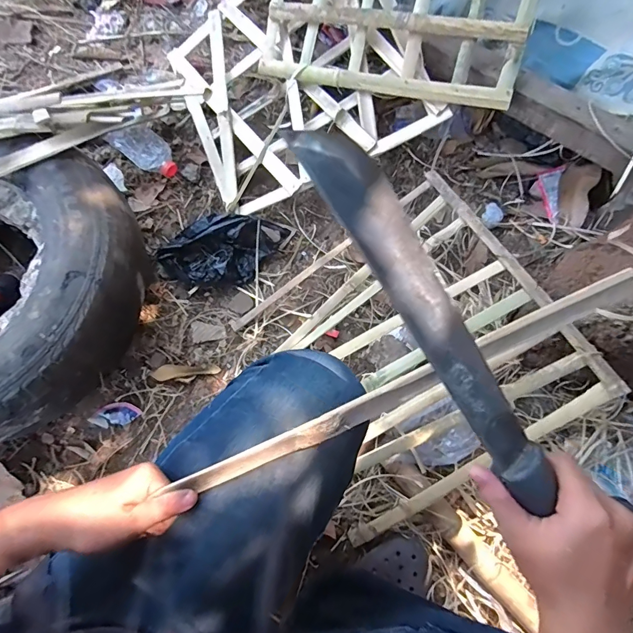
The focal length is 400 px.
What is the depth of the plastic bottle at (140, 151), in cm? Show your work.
Opposite edges: (115, 130), (173, 176)
Actual span ≈ 16.8 cm
Span in the image = √((173 - 115)² + (176 - 130)²) = 74 px
Distance from the camera = focal length · actual span / span in the image = 400 · 16.8 / 74 = 90.8 cm
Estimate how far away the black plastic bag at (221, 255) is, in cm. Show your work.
Opposite edges: (157, 250), (278, 250)
Actual span ≈ 25.1 cm
Span in the image = 278 - 157 = 121 px
Distance from the camera = focal length · actual span / span in the image = 400 · 25.1 / 121 = 83.0 cm
